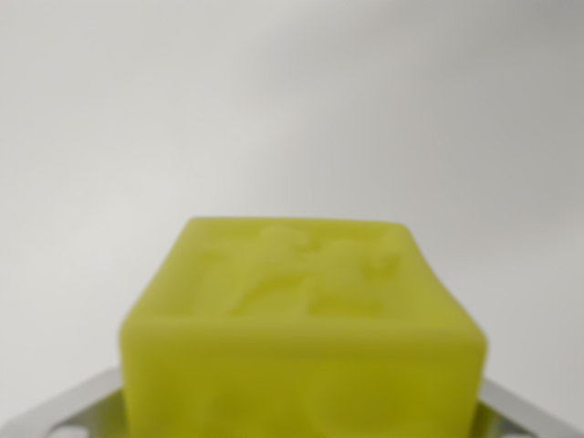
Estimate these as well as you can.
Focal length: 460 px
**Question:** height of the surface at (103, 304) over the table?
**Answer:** approx. 0.0 centimeters

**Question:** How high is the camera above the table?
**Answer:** approx. 35.9 centimeters

